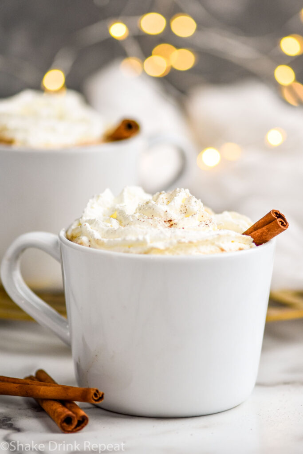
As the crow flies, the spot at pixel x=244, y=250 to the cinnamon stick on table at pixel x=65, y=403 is 4 inches.
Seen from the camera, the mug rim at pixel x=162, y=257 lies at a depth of 13 inches.
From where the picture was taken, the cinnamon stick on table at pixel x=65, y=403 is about 14 inches away.
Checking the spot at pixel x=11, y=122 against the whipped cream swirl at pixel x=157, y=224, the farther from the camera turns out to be the spot at pixel x=11, y=122.
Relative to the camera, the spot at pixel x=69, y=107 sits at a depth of 20 inches.
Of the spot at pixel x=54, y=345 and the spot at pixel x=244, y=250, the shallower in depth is the spot at pixel x=244, y=250.
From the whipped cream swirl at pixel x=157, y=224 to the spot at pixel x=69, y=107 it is 7 inches.
